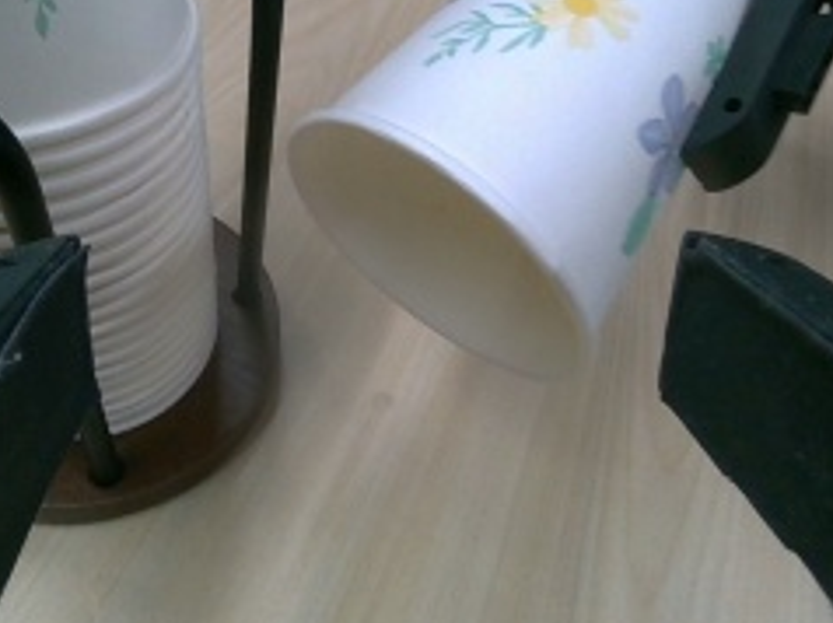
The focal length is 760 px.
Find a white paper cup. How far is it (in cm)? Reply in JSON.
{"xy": [488, 166], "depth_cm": 11.5}
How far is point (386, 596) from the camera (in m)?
0.184
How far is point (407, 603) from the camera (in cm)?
18.4
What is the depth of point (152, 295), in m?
0.165
